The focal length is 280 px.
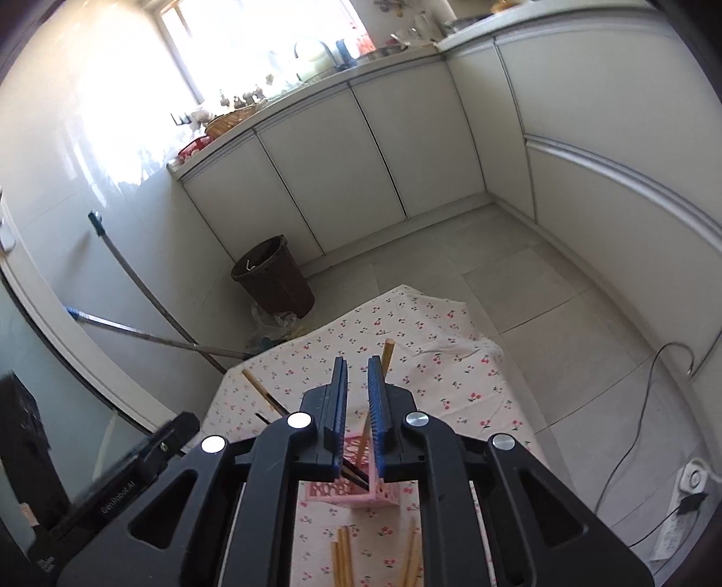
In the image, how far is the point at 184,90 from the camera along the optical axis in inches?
42.71

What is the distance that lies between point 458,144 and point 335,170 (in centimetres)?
52.9

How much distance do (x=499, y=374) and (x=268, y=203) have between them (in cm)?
105.1

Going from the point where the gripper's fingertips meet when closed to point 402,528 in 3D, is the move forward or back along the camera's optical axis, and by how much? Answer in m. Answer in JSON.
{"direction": "forward", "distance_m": 0.115}

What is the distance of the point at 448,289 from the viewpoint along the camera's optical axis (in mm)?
896

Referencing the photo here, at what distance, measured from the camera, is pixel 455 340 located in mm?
422

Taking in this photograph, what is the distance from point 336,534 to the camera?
262 millimetres

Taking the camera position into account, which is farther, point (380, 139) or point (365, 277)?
point (365, 277)

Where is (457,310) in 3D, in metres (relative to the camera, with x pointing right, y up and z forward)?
(0.196, -0.023, 0.514)

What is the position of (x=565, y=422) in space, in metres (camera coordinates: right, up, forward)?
(0.452, -0.267, 0.429)

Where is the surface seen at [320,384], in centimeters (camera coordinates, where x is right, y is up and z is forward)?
(-6.3, -14.8, 46.6)

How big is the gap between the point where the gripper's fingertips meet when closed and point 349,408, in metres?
0.308

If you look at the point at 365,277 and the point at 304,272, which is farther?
the point at 304,272

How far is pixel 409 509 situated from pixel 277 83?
181.4 centimetres

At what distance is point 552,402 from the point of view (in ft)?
1.571

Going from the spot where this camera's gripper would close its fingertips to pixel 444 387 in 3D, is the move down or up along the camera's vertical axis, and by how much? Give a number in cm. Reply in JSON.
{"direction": "down", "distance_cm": 9.1}

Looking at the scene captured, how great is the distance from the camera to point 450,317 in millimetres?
505

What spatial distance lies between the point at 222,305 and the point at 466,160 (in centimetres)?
118.2

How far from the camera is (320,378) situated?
476 millimetres

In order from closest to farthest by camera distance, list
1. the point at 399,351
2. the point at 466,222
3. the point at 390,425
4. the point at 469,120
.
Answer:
the point at 390,425 < the point at 399,351 < the point at 469,120 < the point at 466,222

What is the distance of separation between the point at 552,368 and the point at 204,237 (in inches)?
51.37

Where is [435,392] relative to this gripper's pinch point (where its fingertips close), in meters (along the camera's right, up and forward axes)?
(0.113, -0.099, 0.245)

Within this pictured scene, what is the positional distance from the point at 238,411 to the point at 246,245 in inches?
34.03

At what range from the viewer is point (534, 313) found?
2.207 ft

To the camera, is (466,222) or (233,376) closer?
(233,376)

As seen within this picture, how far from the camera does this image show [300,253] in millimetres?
1237

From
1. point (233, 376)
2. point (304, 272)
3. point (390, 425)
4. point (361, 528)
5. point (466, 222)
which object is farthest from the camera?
point (304, 272)
